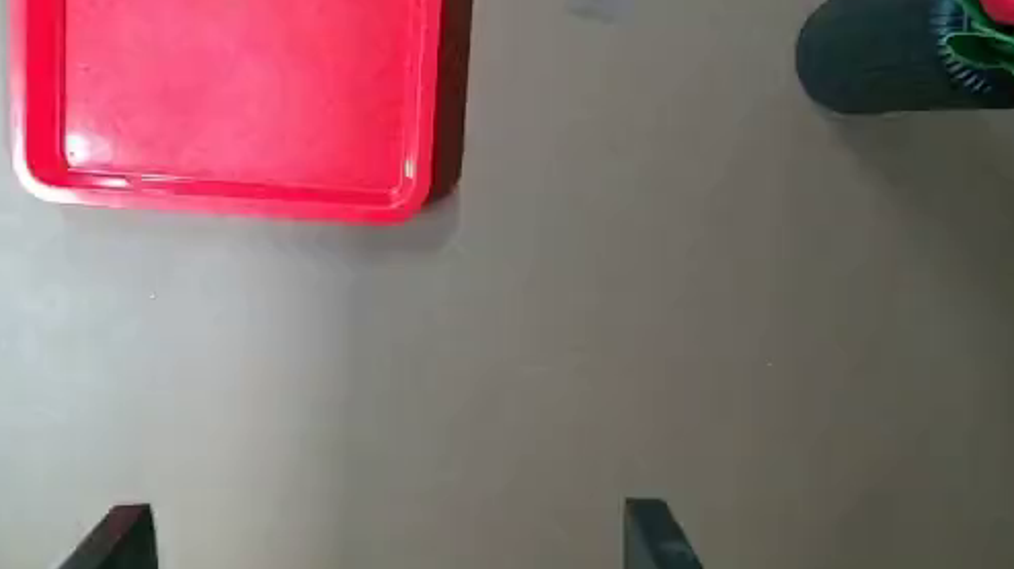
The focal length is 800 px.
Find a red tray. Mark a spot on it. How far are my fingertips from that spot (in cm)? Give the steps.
Where the fingertips would meet: at (396, 508), depth ≈ 15.6 cm
Red tray: at (224, 21), depth ≈ 63.1 cm
Ahead = object depth - fingertip depth = 63.1 - 15.6 = 47.5 cm
Right of the fingertips ≈ -16.3 cm
Down from the fingertips ≈ -22.0 cm
Distance = sqrt(ahead^2 + right^2 + down^2) = sqrt(47.5^2 + (-16.3)^2 + (-22.0)^2) = 54.8 cm
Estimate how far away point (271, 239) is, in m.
0.653
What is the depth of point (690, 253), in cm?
64.1
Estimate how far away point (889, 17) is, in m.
0.474
